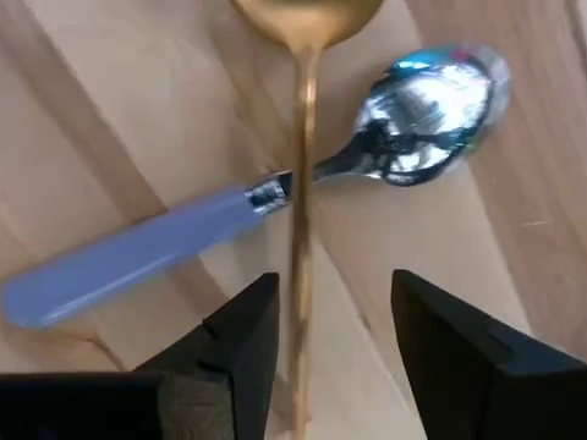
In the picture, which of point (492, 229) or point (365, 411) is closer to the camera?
point (492, 229)

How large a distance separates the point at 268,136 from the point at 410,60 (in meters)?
0.042

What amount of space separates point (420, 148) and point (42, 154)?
103 mm

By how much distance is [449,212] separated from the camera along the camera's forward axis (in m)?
0.122

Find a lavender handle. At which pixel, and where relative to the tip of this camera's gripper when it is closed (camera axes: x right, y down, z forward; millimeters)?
(135, 258), offset (-58, -8, 6)

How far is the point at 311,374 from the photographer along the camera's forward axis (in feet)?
0.454

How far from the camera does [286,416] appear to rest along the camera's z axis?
14.3cm

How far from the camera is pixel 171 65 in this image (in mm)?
104

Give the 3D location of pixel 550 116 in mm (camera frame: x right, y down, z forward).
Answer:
(75, -30, 115)

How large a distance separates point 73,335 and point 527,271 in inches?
5.89

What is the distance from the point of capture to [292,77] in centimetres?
10.7

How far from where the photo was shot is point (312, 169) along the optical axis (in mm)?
110

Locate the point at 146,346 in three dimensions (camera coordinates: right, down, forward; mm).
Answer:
(-48, 42, 131)

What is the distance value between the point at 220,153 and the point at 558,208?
0.106m

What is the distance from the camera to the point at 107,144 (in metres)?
0.110

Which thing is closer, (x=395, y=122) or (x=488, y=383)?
(x=488, y=383)

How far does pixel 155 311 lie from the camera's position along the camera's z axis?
0.127 metres

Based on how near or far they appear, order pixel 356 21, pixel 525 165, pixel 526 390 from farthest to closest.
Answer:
pixel 525 165 > pixel 356 21 > pixel 526 390
